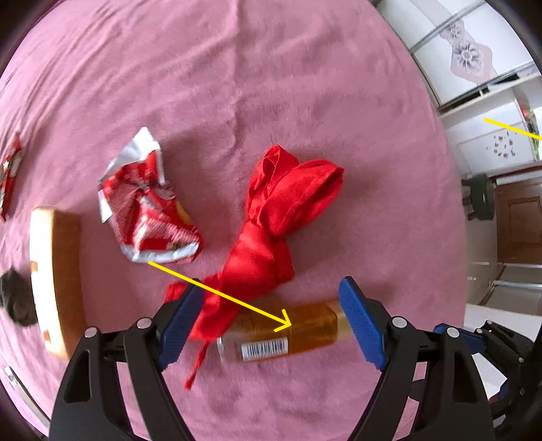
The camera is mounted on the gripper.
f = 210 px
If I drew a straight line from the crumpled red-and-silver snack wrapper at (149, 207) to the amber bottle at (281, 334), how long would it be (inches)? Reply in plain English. Somewhere around 4.6 inches.
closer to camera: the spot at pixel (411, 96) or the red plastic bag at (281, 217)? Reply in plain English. The red plastic bag at (281, 217) is nearer the lens.
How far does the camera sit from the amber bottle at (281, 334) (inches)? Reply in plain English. Its depth is about 4.9 inches.
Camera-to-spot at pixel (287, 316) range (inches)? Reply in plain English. The camera is 5.5 inches from the spot at pixel (287, 316).
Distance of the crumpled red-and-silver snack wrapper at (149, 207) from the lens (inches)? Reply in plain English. Estimated at 4.5 inches.
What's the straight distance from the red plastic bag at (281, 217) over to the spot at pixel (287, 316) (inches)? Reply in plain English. Looks like 2.8 inches.
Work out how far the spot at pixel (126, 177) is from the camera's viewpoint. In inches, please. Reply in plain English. The camera is 4.4 inches from the spot at pixel (126, 177).
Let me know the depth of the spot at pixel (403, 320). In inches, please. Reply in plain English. Close to 2.8 inches.
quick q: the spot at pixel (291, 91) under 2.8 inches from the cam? No
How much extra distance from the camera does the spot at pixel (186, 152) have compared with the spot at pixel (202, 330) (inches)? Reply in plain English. That's about 1.0 inches.
